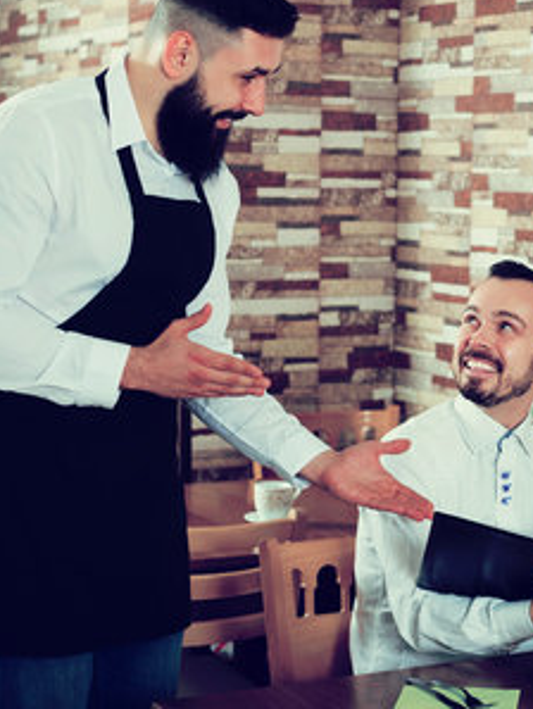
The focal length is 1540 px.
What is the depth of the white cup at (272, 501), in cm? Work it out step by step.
Edge pixels: (252, 496), (297, 496)
Physical span ≈ 10.6 cm
Apparent span = 297 - 252 = 45 px
Distance from the camera = focal length × physical span / apparent span = 1540 × 10.6 / 45 = 362.8 cm
